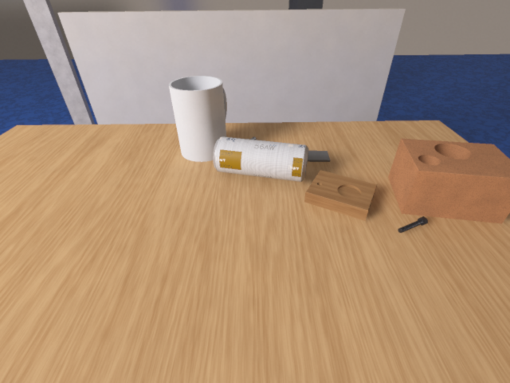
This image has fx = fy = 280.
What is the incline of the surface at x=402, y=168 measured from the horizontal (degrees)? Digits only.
90

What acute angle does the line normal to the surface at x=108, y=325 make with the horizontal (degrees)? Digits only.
90

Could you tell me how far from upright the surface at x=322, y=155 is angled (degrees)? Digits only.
89

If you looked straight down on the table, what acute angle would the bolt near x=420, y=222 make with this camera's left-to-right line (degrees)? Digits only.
26

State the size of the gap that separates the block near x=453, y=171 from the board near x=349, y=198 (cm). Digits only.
3

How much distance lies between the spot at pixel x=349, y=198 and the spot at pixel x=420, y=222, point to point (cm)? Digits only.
8

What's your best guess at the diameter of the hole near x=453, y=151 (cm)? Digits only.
4

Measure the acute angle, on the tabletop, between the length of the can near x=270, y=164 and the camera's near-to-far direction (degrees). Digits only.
76

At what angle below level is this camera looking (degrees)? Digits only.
37

